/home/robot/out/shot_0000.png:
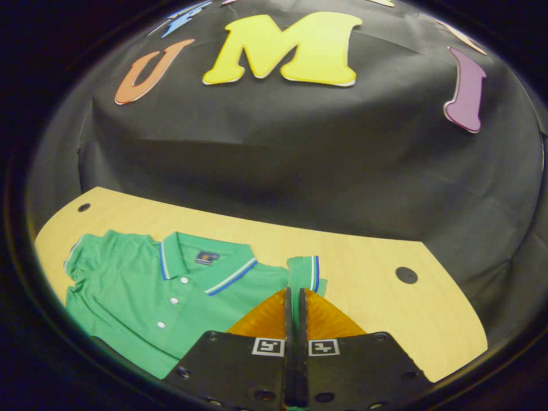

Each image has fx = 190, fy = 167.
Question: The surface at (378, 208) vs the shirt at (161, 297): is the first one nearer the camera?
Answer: no

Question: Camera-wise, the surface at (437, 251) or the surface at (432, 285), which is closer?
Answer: the surface at (432, 285)

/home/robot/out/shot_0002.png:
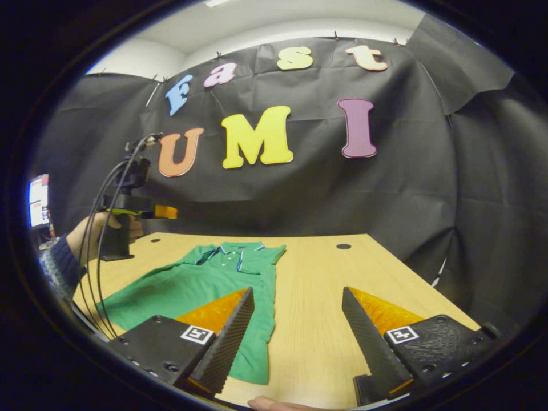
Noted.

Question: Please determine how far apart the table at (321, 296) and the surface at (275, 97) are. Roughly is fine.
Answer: about 91 cm

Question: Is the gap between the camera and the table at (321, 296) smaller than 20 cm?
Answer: no

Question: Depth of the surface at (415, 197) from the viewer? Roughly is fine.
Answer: about 58 cm

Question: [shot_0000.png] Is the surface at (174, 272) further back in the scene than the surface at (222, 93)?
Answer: no

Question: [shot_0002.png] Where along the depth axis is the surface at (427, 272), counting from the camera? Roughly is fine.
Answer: about 53 cm

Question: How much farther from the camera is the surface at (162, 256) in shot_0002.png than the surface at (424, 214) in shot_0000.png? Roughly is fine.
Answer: 26 cm

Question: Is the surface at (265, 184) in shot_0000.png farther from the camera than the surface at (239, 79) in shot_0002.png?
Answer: no

